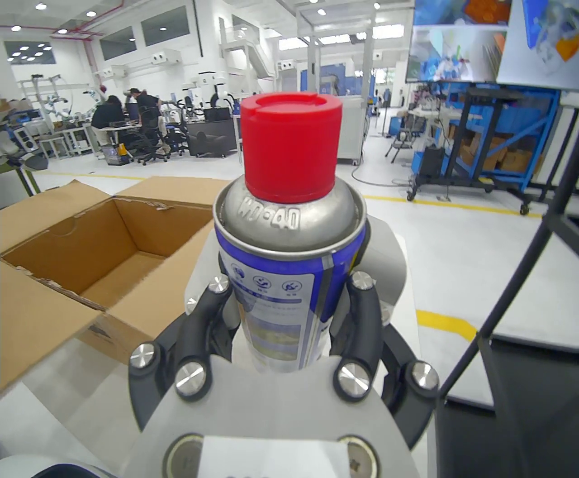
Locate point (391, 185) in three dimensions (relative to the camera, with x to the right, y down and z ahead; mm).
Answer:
(1274, -532, 2580)

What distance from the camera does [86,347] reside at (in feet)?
1.082

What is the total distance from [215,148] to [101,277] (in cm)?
407.4

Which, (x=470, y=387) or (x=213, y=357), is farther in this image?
(x=470, y=387)

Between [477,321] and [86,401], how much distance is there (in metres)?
1.432

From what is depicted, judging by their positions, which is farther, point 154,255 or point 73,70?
point 73,70

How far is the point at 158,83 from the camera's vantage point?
5446mm

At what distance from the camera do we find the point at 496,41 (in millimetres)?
1478

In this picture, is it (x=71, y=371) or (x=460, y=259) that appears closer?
(x=71, y=371)

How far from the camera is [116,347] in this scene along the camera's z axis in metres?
0.270

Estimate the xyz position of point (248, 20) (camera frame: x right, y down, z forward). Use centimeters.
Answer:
(-93.7, -519.3, 503.9)

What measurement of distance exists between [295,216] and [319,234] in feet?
0.034

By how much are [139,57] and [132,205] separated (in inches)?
292.28

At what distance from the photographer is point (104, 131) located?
12.820ft

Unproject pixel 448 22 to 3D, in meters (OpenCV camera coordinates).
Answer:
(1.302, -1.648, 1.530)

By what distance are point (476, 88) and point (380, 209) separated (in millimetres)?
1322

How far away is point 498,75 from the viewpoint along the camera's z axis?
5.191 feet

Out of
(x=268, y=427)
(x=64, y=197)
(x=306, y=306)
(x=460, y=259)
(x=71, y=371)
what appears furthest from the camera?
(x=460, y=259)

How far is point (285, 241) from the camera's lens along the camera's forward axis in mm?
72

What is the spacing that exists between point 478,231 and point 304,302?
218.1 centimetres

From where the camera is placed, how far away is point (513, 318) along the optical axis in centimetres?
96.7

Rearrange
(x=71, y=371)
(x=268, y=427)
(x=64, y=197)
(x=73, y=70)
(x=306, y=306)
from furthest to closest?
(x=73, y=70)
(x=64, y=197)
(x=71, y=371)
(x=306, y=306)
(x=268, y=427)

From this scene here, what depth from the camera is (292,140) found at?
62mm
